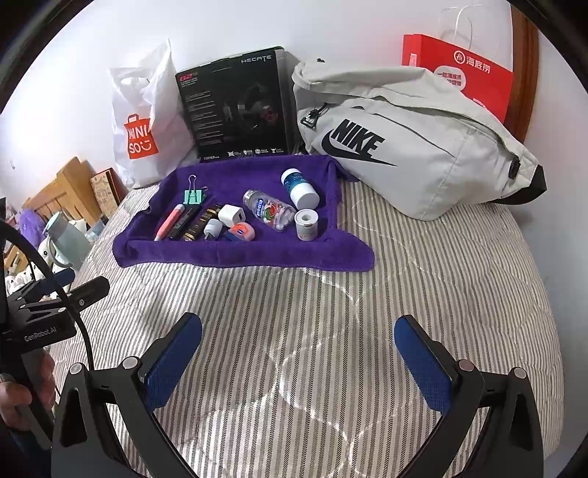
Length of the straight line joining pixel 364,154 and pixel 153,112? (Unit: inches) 16 inches
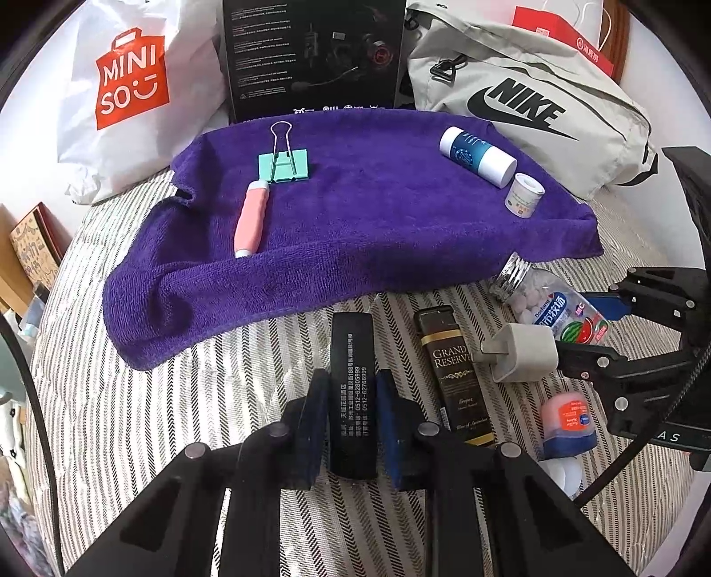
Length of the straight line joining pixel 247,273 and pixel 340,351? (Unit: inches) 2 inches
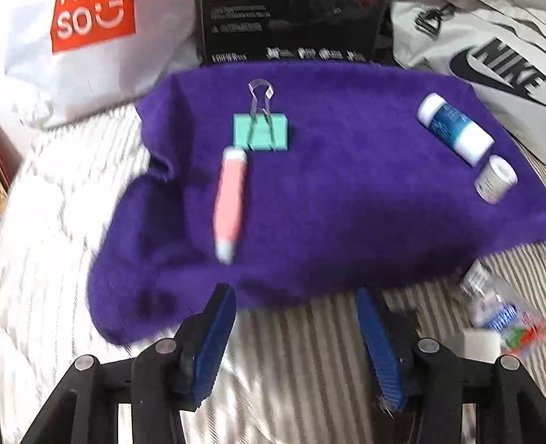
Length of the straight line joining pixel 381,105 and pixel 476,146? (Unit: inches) 4 inches
